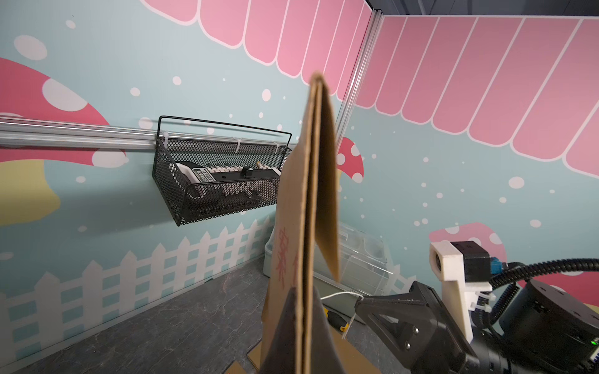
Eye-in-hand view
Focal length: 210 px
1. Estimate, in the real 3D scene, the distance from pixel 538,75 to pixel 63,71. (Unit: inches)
Approx. 39.3 in
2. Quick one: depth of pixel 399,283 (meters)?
Approx. 0.794 m
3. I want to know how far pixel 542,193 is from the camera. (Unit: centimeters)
Approx. 54.9 cm
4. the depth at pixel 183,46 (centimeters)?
Approx. 41.2 cm
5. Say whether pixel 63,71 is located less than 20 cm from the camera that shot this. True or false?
False
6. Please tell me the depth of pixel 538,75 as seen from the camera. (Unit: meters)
Approx. 0.541 m
